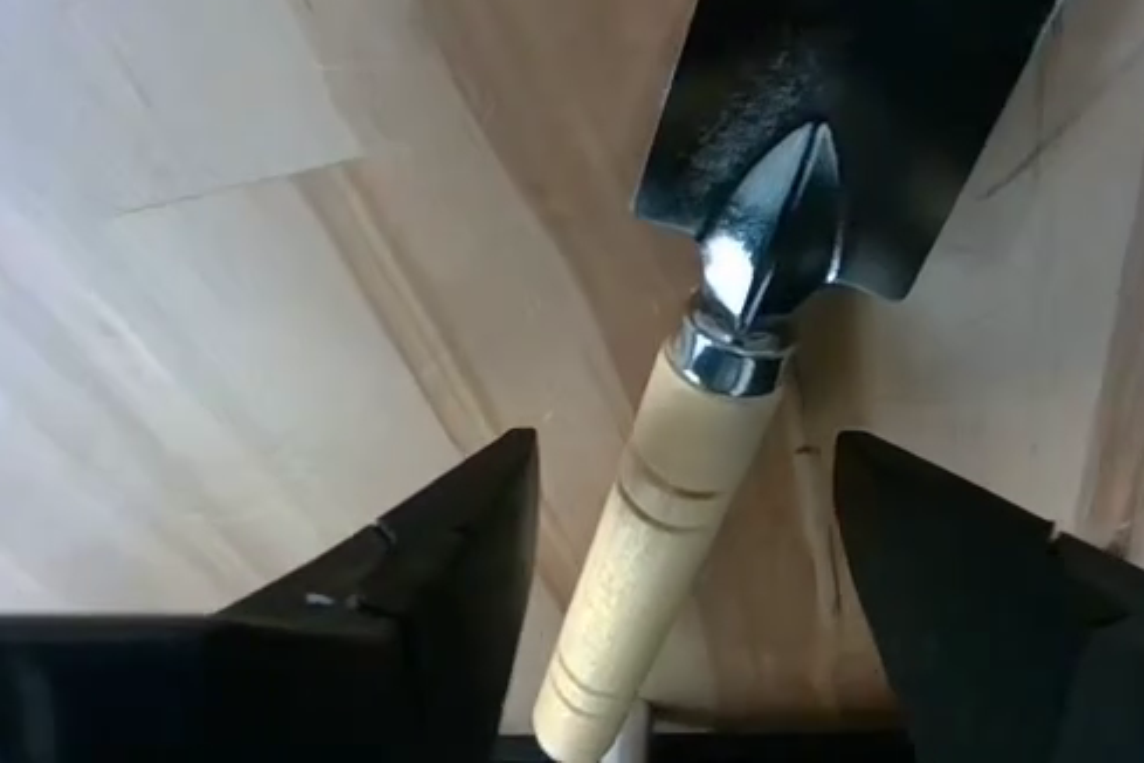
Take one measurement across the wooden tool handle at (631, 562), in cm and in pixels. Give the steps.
Physical size ≈ 1.5 cm
Opposite edges: (593, 548), (690, 584)
Apparent size = √((690 − 593)² + (584 − 548)²) = 103 px
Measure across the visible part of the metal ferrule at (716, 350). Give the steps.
Physical size ≈ 1.4 cm
Opposite edges: (673, 337), (782, 372)
Apparent size = √((782 − 673)² + (372 − 337)²) = 114 px
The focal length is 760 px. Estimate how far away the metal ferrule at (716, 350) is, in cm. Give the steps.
Distance = focal length × physical size / apparent size = 760 × 1.4 / 114 = 9.3 cm
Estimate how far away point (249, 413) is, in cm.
12.8
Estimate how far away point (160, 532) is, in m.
0.16
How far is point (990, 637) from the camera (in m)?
0.07
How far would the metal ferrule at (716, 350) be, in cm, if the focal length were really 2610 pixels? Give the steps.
Distance = focal length × physical size / apparent size = 2610 × 1.4 / 114 = 32.1 cm
